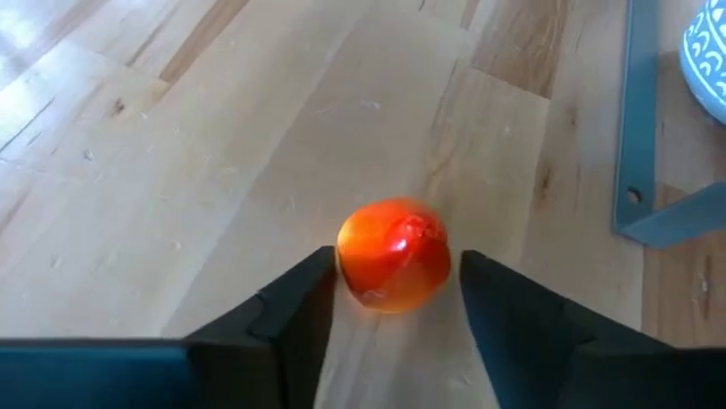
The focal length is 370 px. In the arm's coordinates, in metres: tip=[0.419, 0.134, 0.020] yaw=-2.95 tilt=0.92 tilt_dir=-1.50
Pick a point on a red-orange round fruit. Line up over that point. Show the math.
Red-orange round fruit: at (394, 252)
Going straight down, the gripper lands at: (399, 271)
Error right in the image ≈ -0.005 m
Error up in the image ≈ -0.001 m
Image right, in the arm's axes = (cos(yaw), sin(yaw)) = (cos(-2.95), sin(-2.95)) = (-0.982, -0.190)
Image up, in the arm's axes = (-sin(yaw), cos(yaw)) = (0.190, -0.982)
Move = error right × image right + error up × image up = -0.005 × (-0.982, -0.190) + (-0.001) × (0.190, -0.982) = (0.005, 0.002) m
New position = tip + move = (0.419, 0.134) + (0.005, 0.002) = (0.424, 0.136) m
Distance to move = √(0.005² + 0.002²) = 0.005 m
Lined up already (within 0.02 m)? 0.005 < 0.02, so yes
